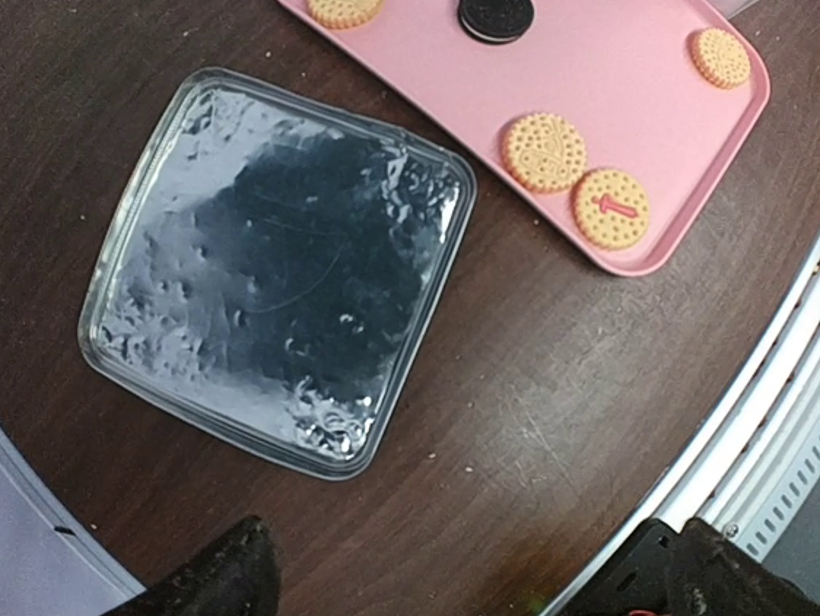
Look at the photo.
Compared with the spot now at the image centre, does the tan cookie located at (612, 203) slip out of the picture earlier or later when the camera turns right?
Later

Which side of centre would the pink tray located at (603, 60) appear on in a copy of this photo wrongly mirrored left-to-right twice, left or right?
Right

